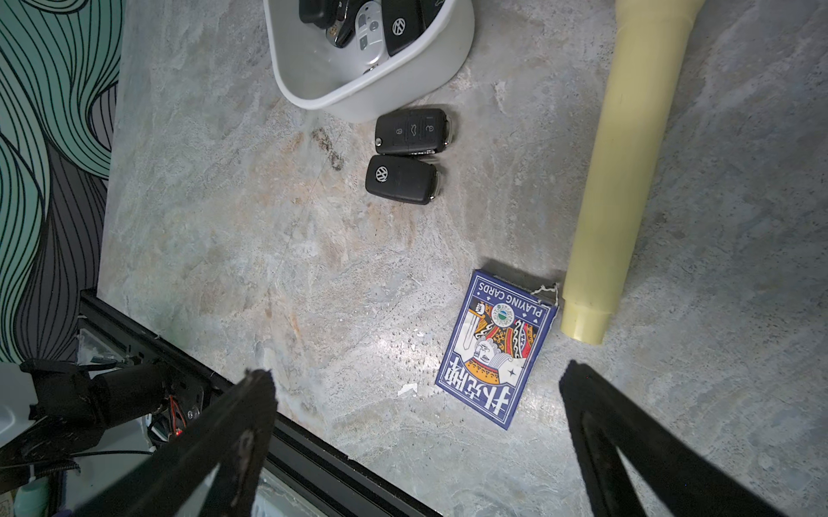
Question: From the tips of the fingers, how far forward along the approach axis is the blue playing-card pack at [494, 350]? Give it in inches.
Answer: 3.7 inches

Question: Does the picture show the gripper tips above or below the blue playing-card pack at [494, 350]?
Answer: below

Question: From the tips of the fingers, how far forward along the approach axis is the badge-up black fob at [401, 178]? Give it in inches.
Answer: 7.4 inches

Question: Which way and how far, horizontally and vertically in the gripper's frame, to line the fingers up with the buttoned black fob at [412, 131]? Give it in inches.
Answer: 0.2 inches to the left; 2.6 inches up

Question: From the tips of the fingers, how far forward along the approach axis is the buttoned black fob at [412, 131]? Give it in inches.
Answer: 7.9 inches

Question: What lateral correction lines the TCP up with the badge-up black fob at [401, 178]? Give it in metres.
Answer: 0.015 metres to the left

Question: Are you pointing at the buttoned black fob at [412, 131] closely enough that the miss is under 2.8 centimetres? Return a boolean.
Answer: false

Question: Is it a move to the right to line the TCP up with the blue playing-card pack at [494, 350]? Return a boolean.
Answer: true

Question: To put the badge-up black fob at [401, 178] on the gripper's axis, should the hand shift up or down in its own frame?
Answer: up

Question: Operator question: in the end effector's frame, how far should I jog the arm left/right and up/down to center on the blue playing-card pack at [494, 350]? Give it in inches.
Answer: 2.1 inches to the right; 2.3 inches down

